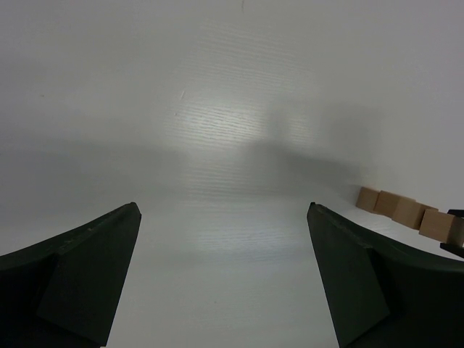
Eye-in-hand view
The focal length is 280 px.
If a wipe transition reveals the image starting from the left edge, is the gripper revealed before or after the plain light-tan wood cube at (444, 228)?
Before.
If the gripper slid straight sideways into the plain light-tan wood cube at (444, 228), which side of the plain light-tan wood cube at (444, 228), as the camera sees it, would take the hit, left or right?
Left.
